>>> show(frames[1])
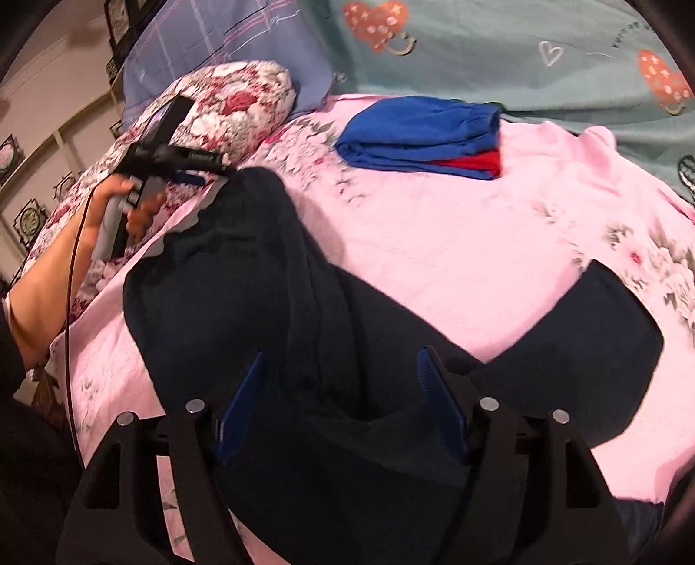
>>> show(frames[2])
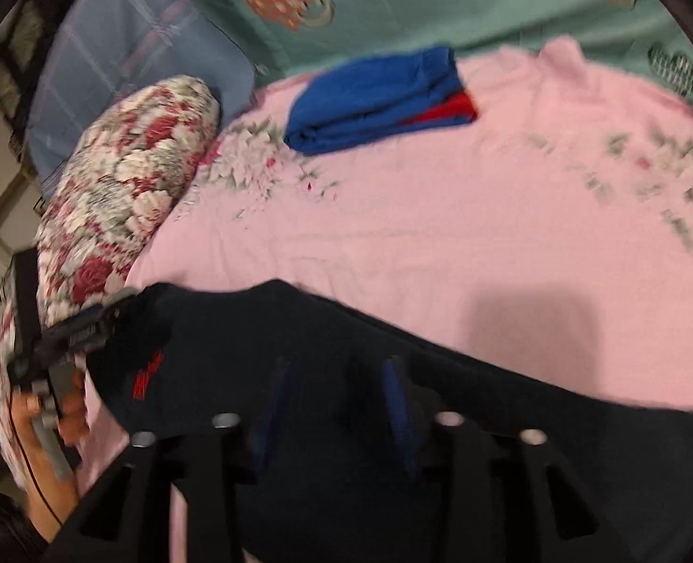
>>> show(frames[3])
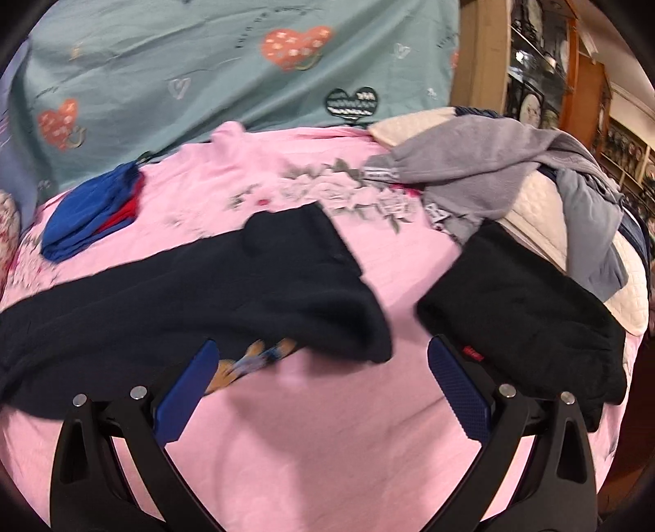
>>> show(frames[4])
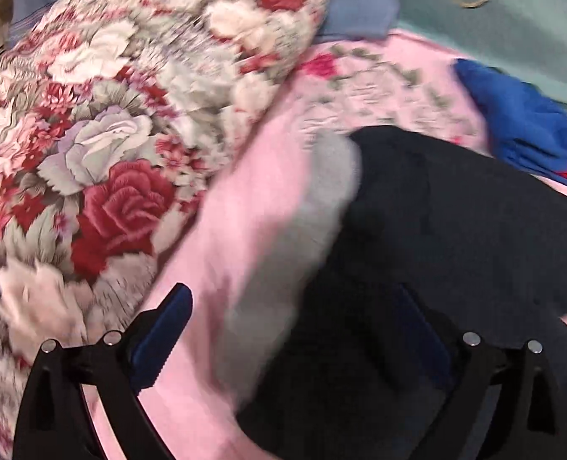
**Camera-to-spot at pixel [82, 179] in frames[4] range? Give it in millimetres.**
107

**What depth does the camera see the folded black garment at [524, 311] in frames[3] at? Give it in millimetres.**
204

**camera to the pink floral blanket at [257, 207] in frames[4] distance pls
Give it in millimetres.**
203

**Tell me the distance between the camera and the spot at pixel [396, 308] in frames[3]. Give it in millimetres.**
238

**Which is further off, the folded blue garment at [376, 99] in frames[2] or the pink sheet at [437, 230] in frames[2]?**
folded blue garment

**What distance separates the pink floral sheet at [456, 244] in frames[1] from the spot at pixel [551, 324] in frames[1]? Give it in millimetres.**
117

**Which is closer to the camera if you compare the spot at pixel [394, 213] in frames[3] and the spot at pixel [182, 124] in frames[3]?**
spot at pixel [394, 213] in frames[3]

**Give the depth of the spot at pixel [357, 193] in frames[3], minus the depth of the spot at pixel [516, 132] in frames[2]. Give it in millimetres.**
163

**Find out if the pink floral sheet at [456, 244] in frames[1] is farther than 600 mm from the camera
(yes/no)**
No

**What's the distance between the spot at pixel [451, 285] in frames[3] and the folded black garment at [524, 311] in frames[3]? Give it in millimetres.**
100

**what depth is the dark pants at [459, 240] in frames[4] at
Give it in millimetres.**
169

